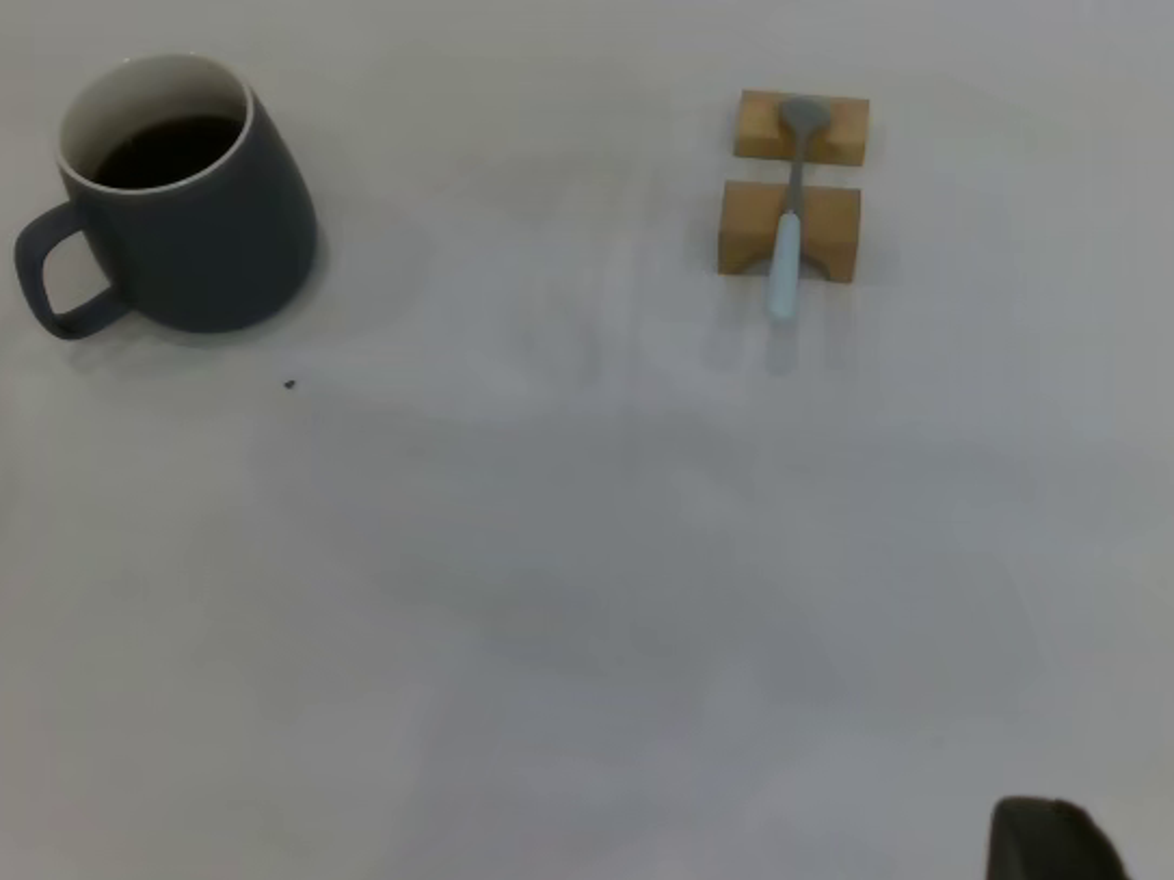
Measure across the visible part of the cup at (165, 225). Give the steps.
True size: about 10.9 cm
Edges: (158, 57), (170, 327)
Apparent size = sqrt((170 - 158)^2 + (327 - 57)^2) = 270 px
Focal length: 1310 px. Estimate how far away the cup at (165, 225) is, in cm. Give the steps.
Depth = focal length * true size / apparent size = 1310 * 10.9 / 270 = 52.9 cm
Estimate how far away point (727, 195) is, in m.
0.578
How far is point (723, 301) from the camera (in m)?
0.576
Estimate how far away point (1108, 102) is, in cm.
63.0
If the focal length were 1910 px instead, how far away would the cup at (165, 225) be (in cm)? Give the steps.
Depth = focal length * true size / apparent size = 1910 * 10.9 / 270 = 77.1 cm
